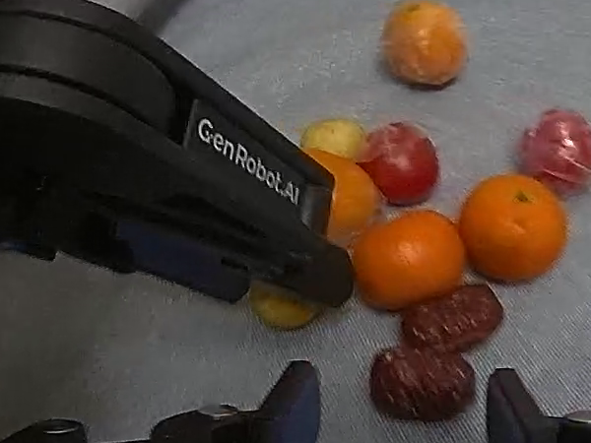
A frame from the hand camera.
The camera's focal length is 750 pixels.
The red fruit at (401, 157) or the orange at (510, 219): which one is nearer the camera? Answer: orange
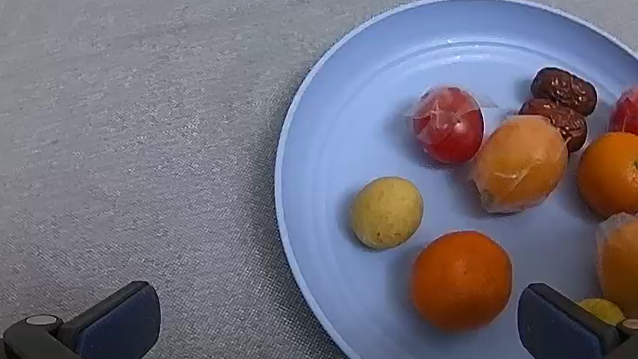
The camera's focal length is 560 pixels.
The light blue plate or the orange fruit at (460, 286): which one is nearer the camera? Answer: orange fruit
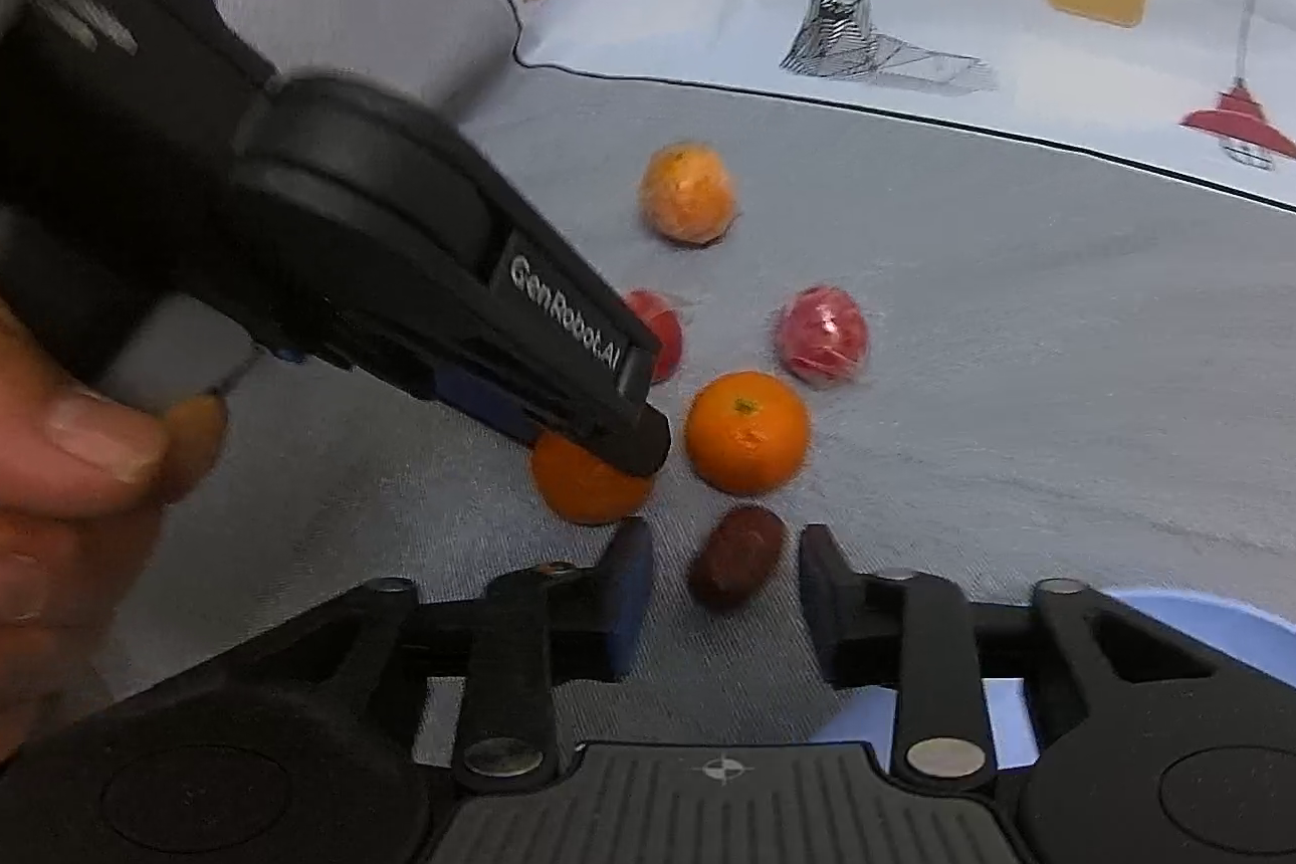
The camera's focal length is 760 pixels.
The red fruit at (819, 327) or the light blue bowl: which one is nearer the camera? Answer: light blue bowl
